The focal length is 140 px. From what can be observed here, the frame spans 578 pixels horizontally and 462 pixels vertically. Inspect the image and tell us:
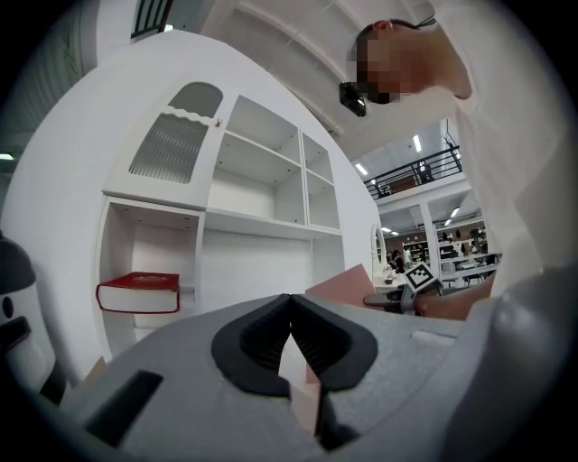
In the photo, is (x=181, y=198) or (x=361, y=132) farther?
(x=361, y=132)

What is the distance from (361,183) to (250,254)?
2.17 metres

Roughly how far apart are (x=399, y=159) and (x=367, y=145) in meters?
1.28

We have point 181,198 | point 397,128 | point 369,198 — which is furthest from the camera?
point 397,128

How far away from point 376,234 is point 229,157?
7.453ft

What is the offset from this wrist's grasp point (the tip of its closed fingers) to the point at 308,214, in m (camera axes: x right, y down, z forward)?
(0.076, -0.114, 0.506)

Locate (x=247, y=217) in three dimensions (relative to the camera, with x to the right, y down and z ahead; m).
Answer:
(-0.136, -0.031, 0.428)

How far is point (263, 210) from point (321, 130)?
1.58 metres

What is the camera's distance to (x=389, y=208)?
357.0 centimetres

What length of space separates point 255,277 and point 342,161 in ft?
6.12

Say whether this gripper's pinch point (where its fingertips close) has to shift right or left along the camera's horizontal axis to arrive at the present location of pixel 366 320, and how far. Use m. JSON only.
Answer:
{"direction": "right", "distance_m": 0.035}

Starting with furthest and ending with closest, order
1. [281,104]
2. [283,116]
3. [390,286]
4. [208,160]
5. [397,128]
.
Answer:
[397,128] → [390,286] → [281,104] → [283,116] → [208,160]

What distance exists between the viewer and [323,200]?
35.09 inches

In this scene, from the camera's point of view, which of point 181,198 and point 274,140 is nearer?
point 181,198

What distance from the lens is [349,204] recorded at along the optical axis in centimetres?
151.2

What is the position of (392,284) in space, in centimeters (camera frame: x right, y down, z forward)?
(120.6, 67.8, 131.3)

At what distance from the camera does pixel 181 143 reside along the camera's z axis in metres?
0.31

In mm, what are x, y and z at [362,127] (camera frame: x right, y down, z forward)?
(2767, -3813, 4140)

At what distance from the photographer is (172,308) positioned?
0.20 metres

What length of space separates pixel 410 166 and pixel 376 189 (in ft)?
4.56

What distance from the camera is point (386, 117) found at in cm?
341.8

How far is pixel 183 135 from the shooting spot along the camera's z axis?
0.32 m

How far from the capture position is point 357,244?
142.6 centimetres

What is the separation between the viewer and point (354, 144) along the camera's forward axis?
4528 mm

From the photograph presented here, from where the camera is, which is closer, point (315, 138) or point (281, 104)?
point (281, 104)

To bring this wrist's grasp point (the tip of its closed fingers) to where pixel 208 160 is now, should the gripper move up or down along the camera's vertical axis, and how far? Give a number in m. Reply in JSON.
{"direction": "up", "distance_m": 0.261}

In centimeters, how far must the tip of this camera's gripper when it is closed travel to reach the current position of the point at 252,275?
59.5
